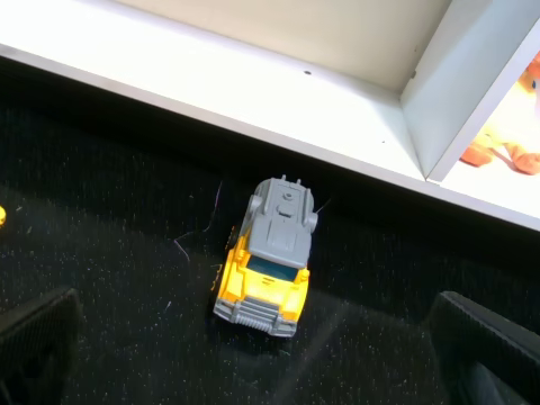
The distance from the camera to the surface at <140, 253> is 0.28 m.
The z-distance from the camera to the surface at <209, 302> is 0.27 m.
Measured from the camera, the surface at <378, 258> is 0.36 m away.
